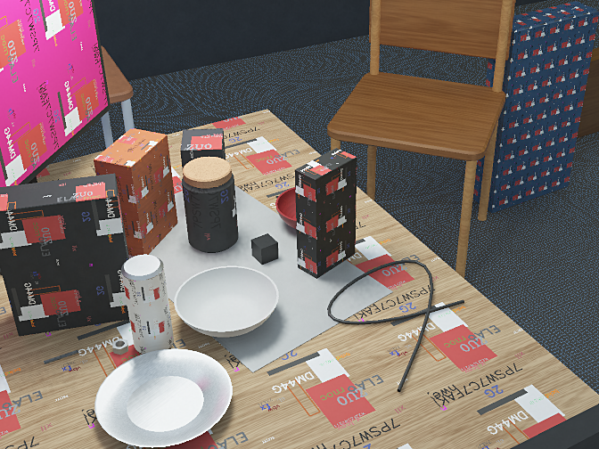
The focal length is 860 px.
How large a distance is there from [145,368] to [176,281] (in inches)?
7.63

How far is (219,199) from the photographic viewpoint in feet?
4.231

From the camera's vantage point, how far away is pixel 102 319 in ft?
3.976

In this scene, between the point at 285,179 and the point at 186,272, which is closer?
the point at 186,272

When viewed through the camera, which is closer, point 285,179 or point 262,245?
point 262,245

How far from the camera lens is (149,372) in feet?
3.677

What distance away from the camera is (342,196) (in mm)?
1250

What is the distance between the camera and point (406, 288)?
126.5cm

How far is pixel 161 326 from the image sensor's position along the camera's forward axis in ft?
3.723

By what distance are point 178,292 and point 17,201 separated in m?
0.247

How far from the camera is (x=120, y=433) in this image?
1.028 meters

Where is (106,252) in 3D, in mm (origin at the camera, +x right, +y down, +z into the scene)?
(-255, 37, 1153)

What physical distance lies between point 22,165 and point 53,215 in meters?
0.245

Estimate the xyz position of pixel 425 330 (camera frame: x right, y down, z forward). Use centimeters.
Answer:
(17.4, 14.7, 118.6)

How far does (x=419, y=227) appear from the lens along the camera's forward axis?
276.8 cm

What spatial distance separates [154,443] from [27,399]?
19.7 cm

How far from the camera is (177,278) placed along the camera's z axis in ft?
4.249

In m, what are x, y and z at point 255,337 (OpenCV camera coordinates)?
(-0.060, 0.154, 1.182)

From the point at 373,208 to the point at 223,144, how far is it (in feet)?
0.891

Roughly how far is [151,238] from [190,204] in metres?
0.094
